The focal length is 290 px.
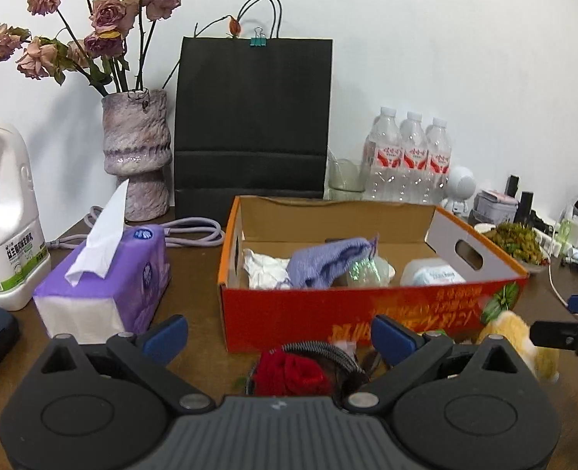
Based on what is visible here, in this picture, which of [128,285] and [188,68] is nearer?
[128,285]

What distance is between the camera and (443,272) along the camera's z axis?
11.49 inches

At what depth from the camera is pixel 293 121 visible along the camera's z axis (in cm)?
44.2

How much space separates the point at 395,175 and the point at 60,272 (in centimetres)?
57.5

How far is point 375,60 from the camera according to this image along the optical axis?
503mm

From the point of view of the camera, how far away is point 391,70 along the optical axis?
0.51 metres

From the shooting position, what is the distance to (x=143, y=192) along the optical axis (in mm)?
473

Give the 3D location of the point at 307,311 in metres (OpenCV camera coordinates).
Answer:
(0.014, 0.058, 0.213)

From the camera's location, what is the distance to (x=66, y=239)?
1.254 ft

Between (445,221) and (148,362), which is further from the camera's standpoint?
(445,221)

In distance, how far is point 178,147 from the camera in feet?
1.42

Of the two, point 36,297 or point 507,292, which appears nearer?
point 36,297

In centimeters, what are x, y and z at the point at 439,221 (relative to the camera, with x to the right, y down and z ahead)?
(25.0, -2.5, 43.4)

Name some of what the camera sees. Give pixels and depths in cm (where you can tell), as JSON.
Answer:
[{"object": "crumpled white tissue", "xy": [264, 267], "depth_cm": 30.2}, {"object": "orange cardboard box", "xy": [359, 312], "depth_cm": 22.1}, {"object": "purple tissue pack", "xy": [108, 281], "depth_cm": 19.2}, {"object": "purple cloth", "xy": [328, 263], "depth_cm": 26.5}, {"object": "brown counter", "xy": [193, 296], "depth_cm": 30.3}, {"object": "white jug", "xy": [2, 219]}]

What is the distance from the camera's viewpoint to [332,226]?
0.44 metres

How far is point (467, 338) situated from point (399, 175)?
38.2cm

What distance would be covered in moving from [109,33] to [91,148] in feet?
1.08

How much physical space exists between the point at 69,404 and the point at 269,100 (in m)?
0.46
